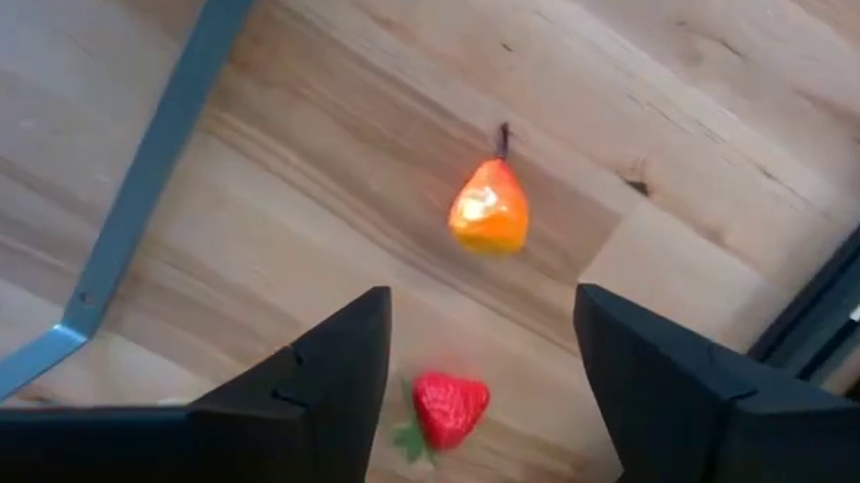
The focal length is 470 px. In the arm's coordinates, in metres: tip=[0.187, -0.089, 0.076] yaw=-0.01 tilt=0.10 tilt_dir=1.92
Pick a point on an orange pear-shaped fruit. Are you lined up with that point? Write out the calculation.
Orange pear-shaped fruit: pixel (490, 209)
Going straight down, the gripper lands at: (483, 223)
Gap right in the picture ≈ 0.003 m
Gap up in the picture ≈ 0.004 m
Picture right, in the arm's axes = (cos(yaw), sin(yaw)) = (cos(-0.01), sin(-0.01)) = (1.000, -0.010)
Picture up, in the arm's axes = (-sin(yaw), cos(yaw)) = (0.010, 1.000)
Move = gap right × picture right + gap up × picture up = 0.003 × (1.000, -0.010) + 0.004 × (0.010, 1.000) = (0.003, 0.004) m
Goal = tip + move = (0.187, -0.089) + (0.003, 0.004) = (0.190, -0.085) m
Length of the move = √(0.003² + 0.004²) = 0.005 m
Lined up (within 0.02 m)? 0.005 < 0.02, so yes
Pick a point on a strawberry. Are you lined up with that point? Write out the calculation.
Strawberry: pixel (449, 406)
Going straight down, the gripper lands at: (483, 223)
Gap right in the picture ≈ -0.012 m
Gap up in the picture ≈ -0.082 m
Picture right, in the arm's axes = (cos(yaw), sin(yaw)) = (cos(-0.01), sin(-0.01)) = (1.000, -0.010)
Picture up, in the arm's axes = (-sin(yaw), cos(yaw)) = (0.010, 1.000)
Move = gap right × picture right + gap up × picture up = -0.012 × (1.000, -0.010) + (-0.082) × (0.010, 1.000) = (-0.013, -0.082) m
Goal = tip + move = (0.187, -0.089) + (-0.013, -0.082) = (0.174, -0.171) m
Length of the move = √((-0.013)² + (-0.082)²) = 0.083 m
Lined up (within 0.02 m)? 0.083 ≥ 0.02, so no
